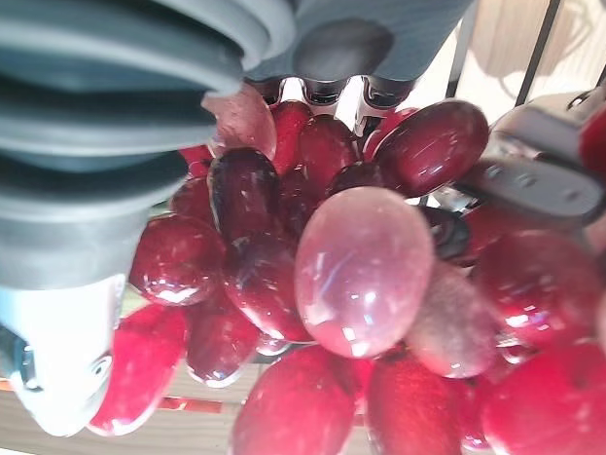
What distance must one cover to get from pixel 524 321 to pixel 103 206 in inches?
3.92

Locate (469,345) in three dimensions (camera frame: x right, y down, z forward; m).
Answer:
(0.047, 0.033, 0.087)

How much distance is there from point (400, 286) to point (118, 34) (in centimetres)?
7.1

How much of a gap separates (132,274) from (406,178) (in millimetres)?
84

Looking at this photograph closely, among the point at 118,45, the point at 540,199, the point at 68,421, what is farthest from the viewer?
the point at 540,199

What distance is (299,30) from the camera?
0.077m

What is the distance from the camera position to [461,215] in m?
0.098

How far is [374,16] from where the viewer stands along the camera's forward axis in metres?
0.078

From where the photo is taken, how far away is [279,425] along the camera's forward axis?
0.077 meters

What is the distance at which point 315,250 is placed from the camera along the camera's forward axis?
0.077 metres

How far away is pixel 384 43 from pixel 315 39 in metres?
0.020

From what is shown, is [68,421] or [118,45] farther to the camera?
[68,421]

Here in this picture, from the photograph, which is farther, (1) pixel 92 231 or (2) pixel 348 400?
(2) pixel 348 400

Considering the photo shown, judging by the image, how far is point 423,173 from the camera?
9.4 cm

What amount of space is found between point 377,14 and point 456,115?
0.112 feet

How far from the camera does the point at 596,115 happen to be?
0.105 m

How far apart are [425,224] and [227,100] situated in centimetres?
7.6

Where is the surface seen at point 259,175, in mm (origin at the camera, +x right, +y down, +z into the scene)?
(-13, -16, 93)

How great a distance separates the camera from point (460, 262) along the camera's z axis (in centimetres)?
9.1

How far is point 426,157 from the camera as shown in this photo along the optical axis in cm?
9.2

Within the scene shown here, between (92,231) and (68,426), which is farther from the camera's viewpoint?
(68,426)

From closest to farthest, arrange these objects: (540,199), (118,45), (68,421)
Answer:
(118,45)
(68,421)
(540,199)

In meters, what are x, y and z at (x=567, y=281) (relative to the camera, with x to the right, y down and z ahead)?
(0.066, 0.014, 0.079)
